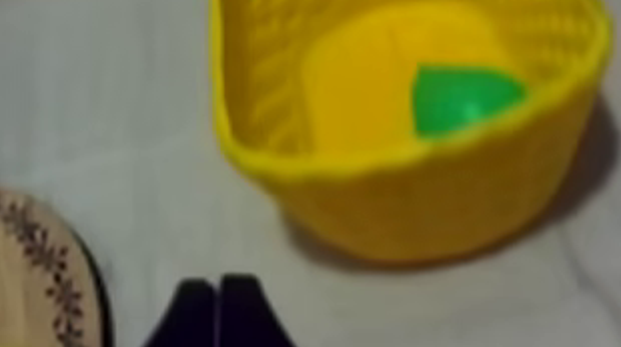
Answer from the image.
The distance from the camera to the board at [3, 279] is 45.2 cm.
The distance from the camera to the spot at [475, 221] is 35.0 cm.
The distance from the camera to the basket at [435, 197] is 32.7 cm.
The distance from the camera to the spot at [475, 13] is 47.4 cm.
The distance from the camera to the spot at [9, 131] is 54.5 cm.
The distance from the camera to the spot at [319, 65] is 48.6 cm.
